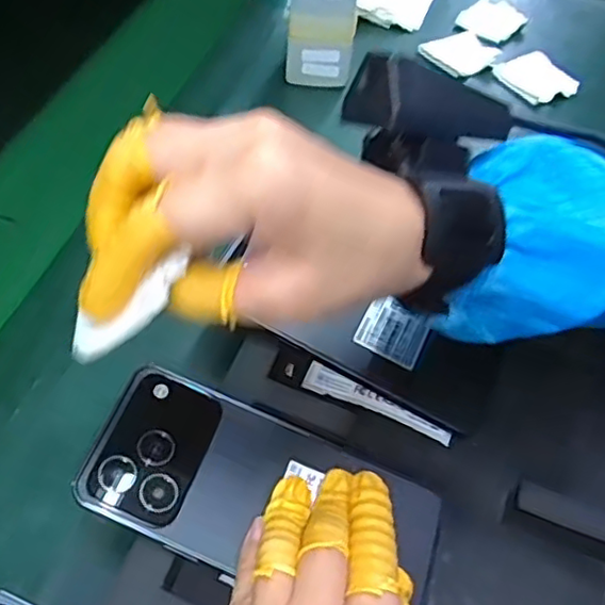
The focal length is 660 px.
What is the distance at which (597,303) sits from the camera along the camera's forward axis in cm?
28.6

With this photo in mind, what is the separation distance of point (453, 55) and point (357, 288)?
0.404 metres

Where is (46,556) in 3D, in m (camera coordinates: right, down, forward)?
(-0.126, 0.124, 0.313)

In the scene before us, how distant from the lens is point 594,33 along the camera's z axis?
597mm

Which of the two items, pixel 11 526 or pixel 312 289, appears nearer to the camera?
pixel 312 289

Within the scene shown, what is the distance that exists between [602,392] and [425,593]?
142mm

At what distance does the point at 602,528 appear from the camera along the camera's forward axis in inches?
12.38

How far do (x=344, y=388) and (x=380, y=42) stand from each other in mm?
381

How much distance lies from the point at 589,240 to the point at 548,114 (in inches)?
12.34

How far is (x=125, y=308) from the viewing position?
0.778 feet

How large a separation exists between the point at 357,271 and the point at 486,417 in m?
0.158

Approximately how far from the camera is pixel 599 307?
0.287 metres

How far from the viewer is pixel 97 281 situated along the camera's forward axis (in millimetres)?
232

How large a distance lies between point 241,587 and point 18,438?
0.156 meters

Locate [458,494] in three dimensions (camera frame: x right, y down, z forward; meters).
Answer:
(0.076, 0.096, 0.341)

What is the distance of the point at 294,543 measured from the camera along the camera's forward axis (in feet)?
0.879

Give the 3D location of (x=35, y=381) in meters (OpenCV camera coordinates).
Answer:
(-0.153, 0.045, 0.364)

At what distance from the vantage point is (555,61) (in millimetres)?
576

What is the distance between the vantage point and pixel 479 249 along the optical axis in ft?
0.864
